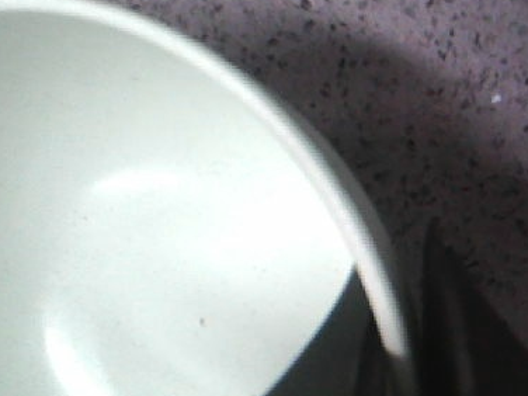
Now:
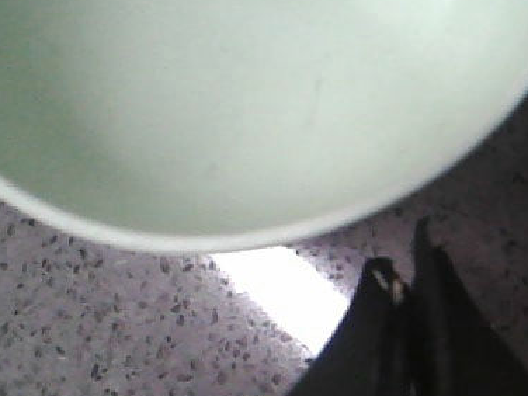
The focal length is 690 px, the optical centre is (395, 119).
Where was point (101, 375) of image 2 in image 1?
out of view
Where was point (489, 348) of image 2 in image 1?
on the gripper
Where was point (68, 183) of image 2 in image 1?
out of view
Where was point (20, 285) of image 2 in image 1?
out of view
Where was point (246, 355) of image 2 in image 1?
out of view
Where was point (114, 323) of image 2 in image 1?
out of view
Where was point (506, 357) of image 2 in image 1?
on the gripper
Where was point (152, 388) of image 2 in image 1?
out of view
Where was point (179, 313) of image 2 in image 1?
out of view
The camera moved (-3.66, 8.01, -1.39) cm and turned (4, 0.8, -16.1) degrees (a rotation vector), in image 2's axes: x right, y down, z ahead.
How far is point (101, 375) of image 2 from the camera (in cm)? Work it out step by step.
Match in image 1: out of view, so can't triangulate
Depth by eye: about 16.2 cm
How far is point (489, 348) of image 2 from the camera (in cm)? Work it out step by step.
Match in image 1: it moves with the camera, so can't triangulate
Depth by eye: about 8.3 cm
